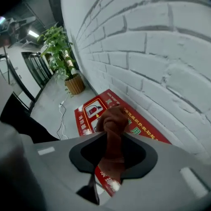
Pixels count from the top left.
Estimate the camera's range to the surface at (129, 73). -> ~18.2 centimeters.
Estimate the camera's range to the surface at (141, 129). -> ~13.0 centimeters.
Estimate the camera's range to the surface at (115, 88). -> ~34.2 centimeters.
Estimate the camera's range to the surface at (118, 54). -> ~17.7 centimeters.
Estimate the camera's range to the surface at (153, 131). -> ~11.7 centimeters.
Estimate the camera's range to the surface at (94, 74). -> ~58.2 centimeters.
